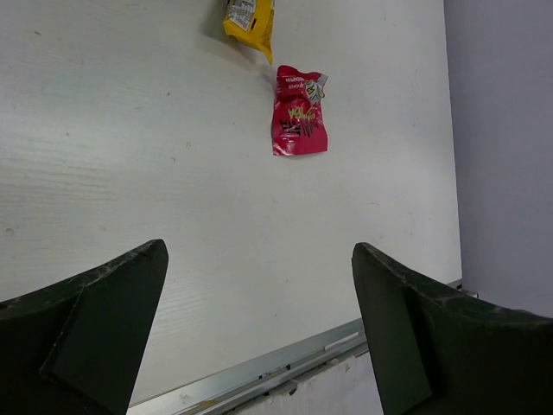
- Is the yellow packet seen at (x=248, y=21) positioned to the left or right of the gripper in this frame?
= left
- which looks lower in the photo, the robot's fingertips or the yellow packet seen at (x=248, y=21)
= the robot's fingertips
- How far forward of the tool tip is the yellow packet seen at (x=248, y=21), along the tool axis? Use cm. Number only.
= 24.5
